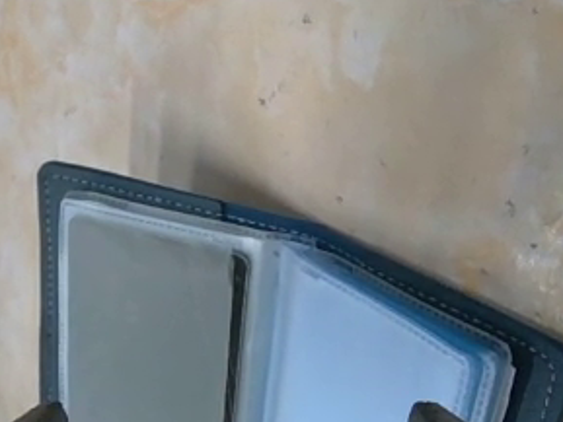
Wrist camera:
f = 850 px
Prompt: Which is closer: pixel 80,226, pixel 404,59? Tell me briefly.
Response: Pixel 404,59 is nearer.

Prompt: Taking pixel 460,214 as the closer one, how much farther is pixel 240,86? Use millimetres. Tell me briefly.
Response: 51mm.

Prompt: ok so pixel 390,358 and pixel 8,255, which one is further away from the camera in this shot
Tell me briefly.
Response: Pixel 8,255 is further away.

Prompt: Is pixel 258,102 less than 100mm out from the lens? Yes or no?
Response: no

